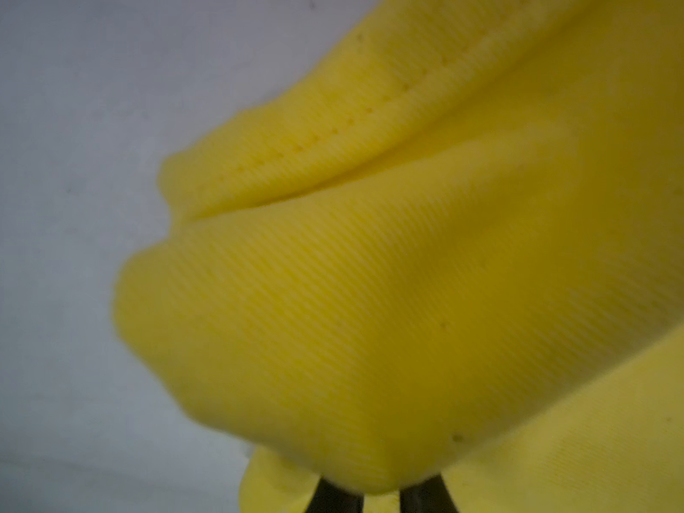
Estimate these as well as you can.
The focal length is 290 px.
<question>Which of point (110,431) or point (172,89) is the shorter distance from the camera?</question>
<answer>point (172,89)</answer>
<question>Which of point (28,406) or point (57,105) is the shorter distance from the camera?</question>
<answer>point (57,105)</answer>
<question>How far is point (110,431) to point (635,379)?</question>
<answer>0.169 m</answer>
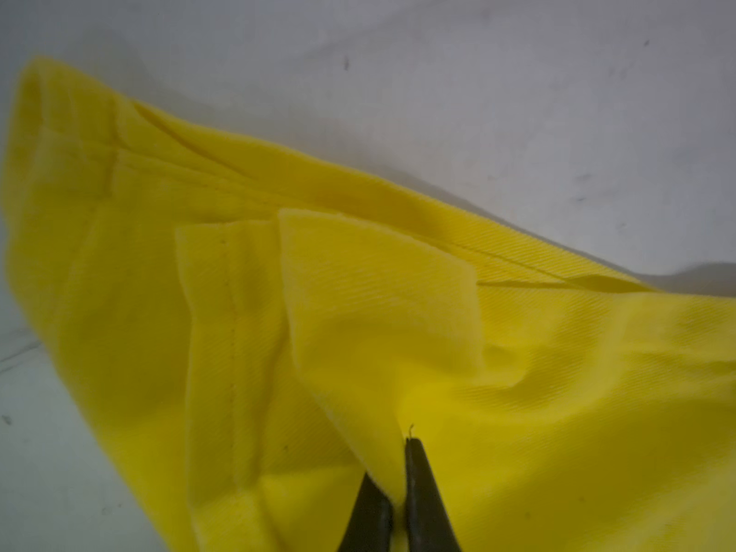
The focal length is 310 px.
<question>Which of point (564,294) or point (143,26) is the shorter distance from the camera?</question>
<answer>point (143,26)</answer>
<question>How far is point (564,294) to point (480,408)?</question>
<answer>0.049 m</answer>
